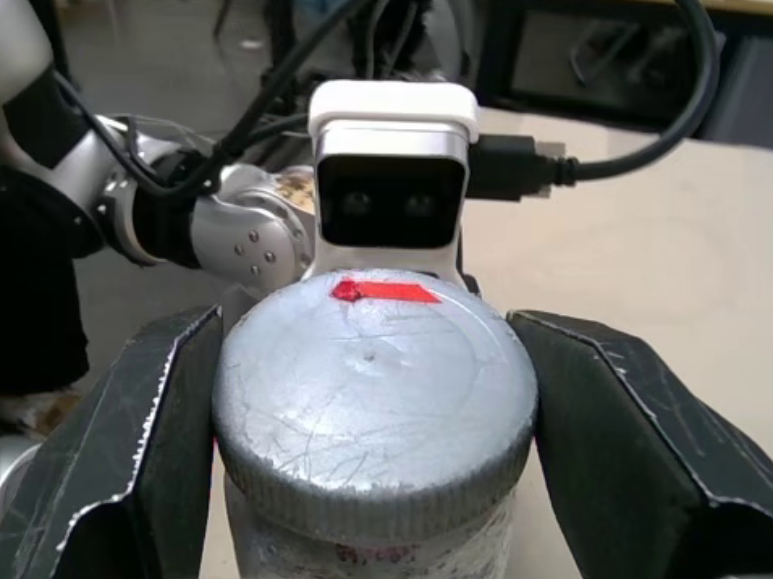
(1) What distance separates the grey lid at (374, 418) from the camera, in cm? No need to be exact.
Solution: 8
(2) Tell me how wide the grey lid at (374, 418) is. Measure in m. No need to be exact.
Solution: 0.04
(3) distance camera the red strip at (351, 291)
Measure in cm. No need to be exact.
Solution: 10
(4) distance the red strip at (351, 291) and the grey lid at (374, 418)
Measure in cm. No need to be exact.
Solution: 3
